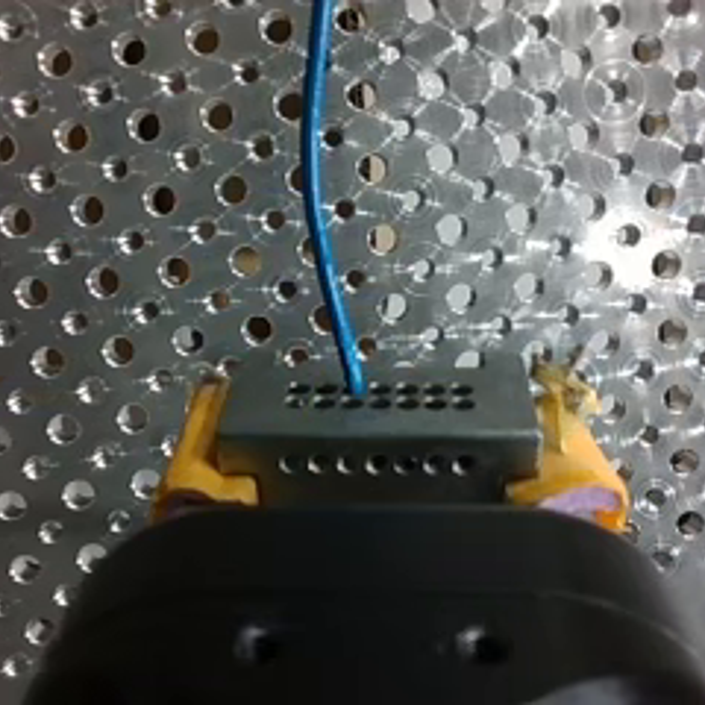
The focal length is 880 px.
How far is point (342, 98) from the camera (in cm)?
25.4
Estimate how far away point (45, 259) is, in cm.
26.0
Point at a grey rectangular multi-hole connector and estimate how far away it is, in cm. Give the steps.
Pixel: (424, 442)
Edge pixels: (218, 433), (535, 428)
Apparent size = √((535 - 218)² + (433 - 428)²) = 317 px
Real size ≈ 4.3 cm
Distance = focal length · real size / apparent size = 880 · 4.3 / 317 = 11.9 cm
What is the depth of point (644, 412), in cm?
27.8
